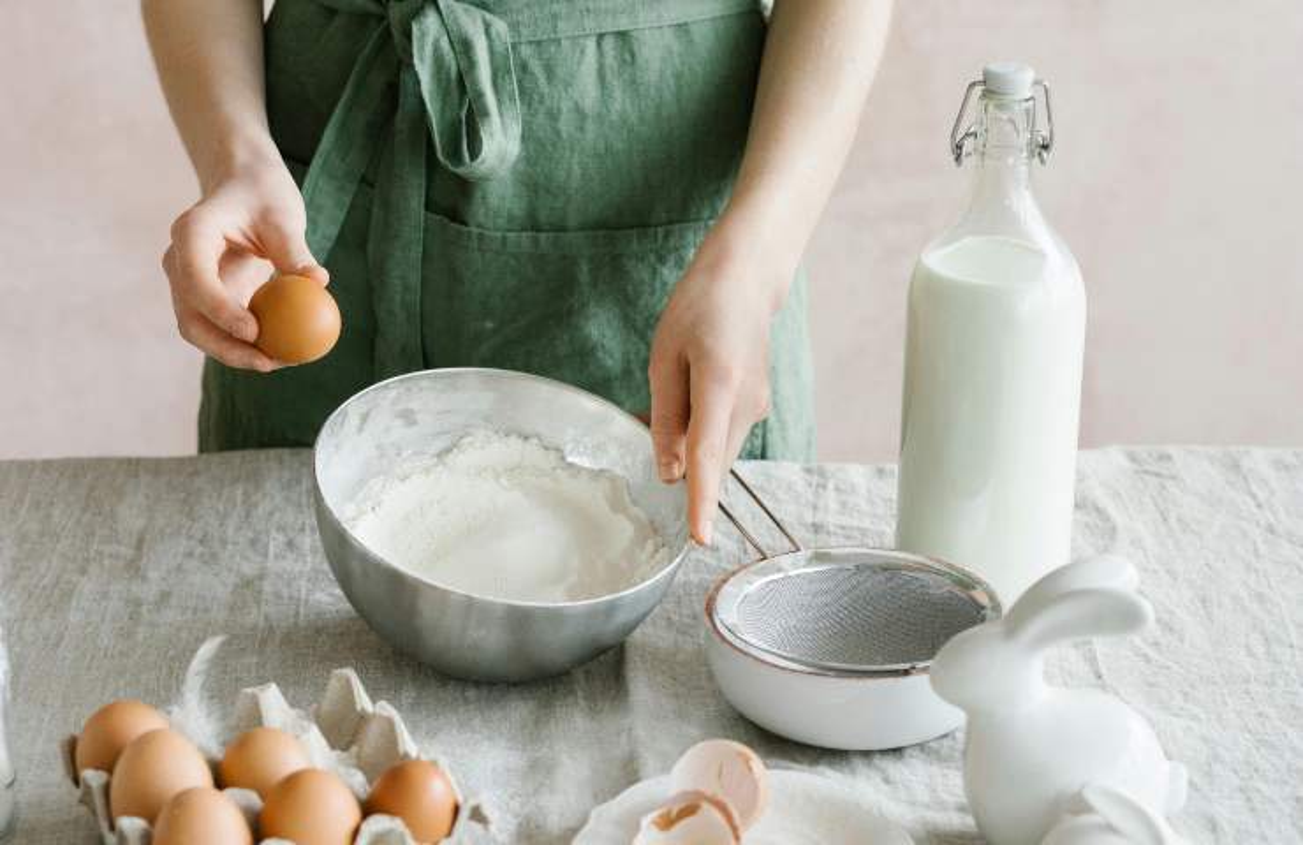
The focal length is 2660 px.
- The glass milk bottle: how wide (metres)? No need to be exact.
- 0.1 m
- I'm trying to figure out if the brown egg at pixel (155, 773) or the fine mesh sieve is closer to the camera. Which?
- The brown egg
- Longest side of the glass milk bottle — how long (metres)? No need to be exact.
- 0.3 m
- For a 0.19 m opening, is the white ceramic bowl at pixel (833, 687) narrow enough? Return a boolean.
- True
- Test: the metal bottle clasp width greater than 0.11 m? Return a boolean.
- False
